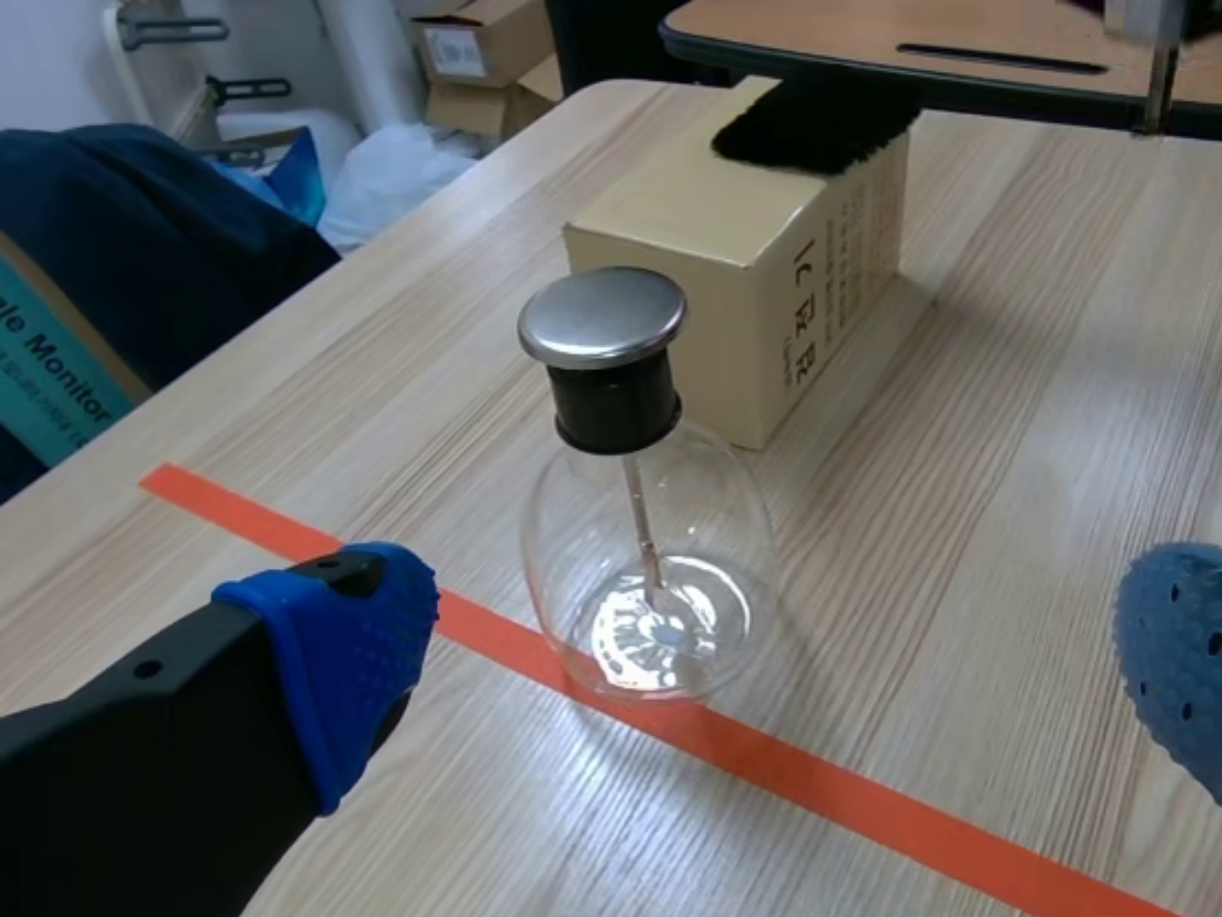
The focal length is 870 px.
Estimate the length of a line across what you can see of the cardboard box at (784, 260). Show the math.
Real size ≈ 13.0 cm
Endpoints: (677, 136), (846, 333)
Size in the image = √((846 - 677)² + (333 - 136)²) = 260 px
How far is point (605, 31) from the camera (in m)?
1.175
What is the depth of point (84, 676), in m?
0.377
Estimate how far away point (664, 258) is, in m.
0.366
